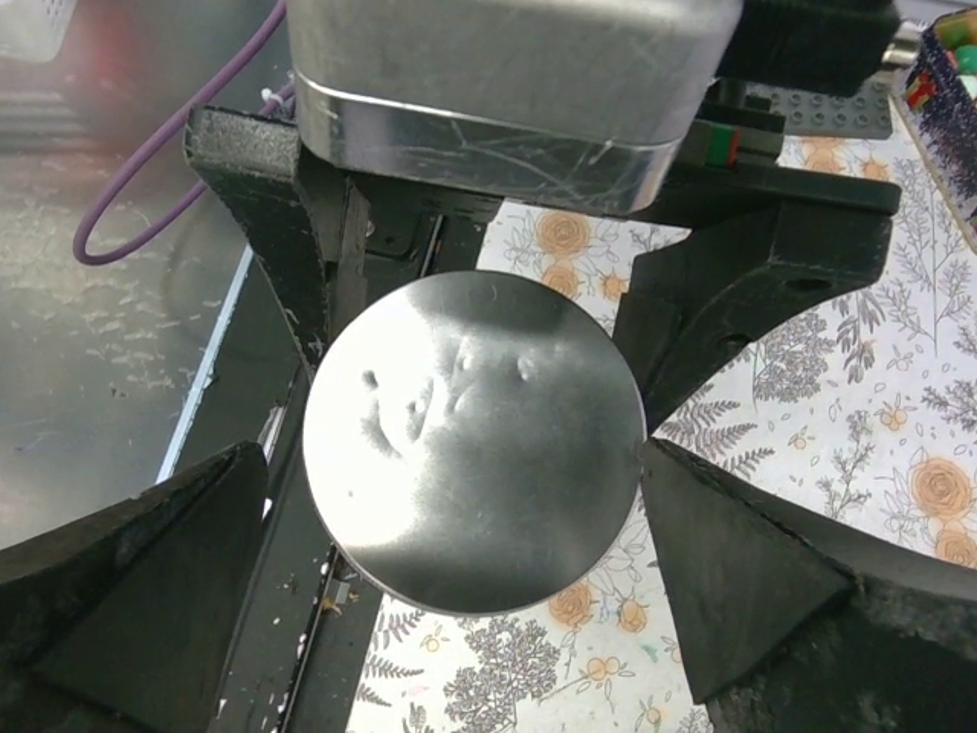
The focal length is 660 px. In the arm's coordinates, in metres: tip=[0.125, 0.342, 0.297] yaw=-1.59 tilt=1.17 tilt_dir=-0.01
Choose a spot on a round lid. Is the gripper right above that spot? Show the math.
Round lid: at (473, 435)
Spot straight below the gripper: (452, 460)
Gap right in the image ≈ 0.005 m
Gap up in the image ≈ 0.005 m
Image right, in the arm's axes = (cos(yaw), sin(yaw)) = (cos(-1.59), sin(-1.59)) = (-0.019, -1.000)
Image up, in the arm's axes = (-sin(yaw), cos(yaw)) = (1.000, -0.019)
Move = gap right * image right + gap up * image up = 0.005 * (-0.019, -1.000) + 0.005 * (1.000, -0.019) = (0.005, -0.005) m
Target = tip + move = (0.125, 0.342) + (0.005, -0.005) = (0.130, 0.337) m
Length of the move = sqrt(0.005^2 + (-0.005)^2) = 0.007 m
Lined up (within 0.02 m)? 0.007 < 0.02, so yes
